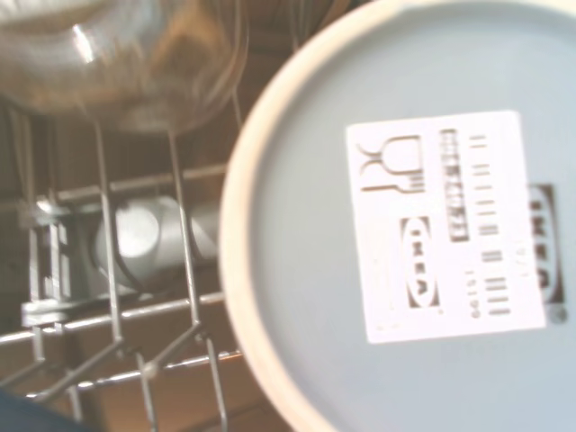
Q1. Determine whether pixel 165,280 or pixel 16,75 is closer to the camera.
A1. pixel 16,75

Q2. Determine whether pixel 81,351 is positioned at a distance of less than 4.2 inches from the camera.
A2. no

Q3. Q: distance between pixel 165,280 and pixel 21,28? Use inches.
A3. roughly 5.8 inches

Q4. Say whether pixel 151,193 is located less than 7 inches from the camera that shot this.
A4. no

